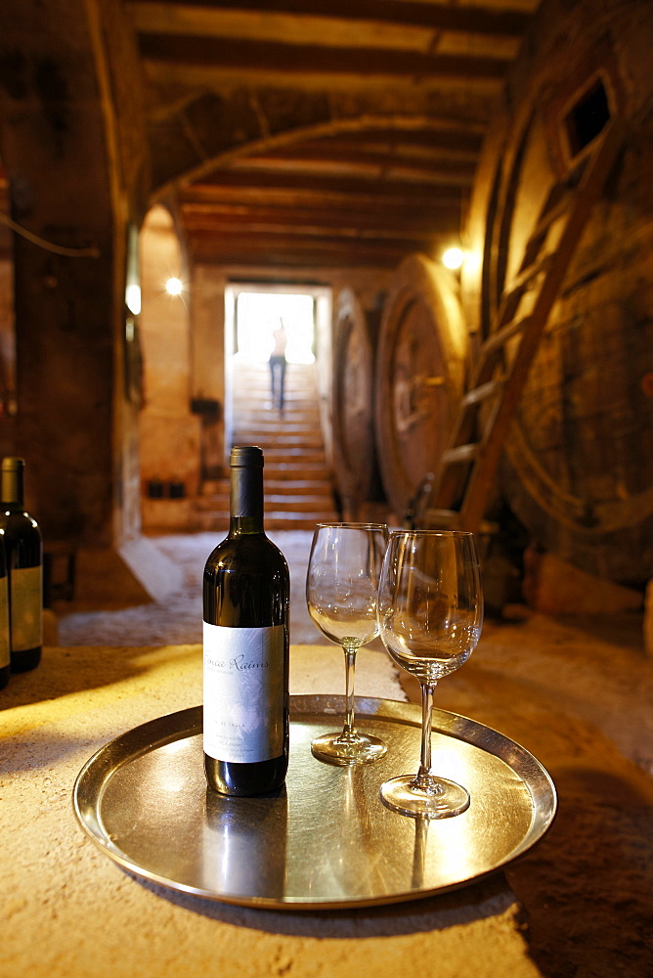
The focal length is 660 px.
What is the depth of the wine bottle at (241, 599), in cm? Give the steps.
Edges: (247, 445), (245, 796)
Actual size ≈ 33.5 cm
Apparent size = √((247 - 245)² + (796 - 445)²) = 351 px
Depth = focal length × actual size / apparent size = 660 × 33.5 / 351 = 63.0 cm
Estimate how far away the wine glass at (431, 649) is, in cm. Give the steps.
Edges: (429, 531), (429, 818)
Actual size ≈ 28.1 cm
Apparent size = 818 - 531 = 287 px
Depth = focal length × actual size / apparent size = 660 × 28.1 / 287 = 64.6 cm
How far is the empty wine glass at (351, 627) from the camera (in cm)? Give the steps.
Edges: (347, 522), (345, 764)
Actual size ≈ 28.7 cm
Apparent size = √((347 - 345)² + (764 - 522)²) = 242 px
Depth = focal length × actual size / apparent size = 660 × 28.7 / 242 = 78.3 cm
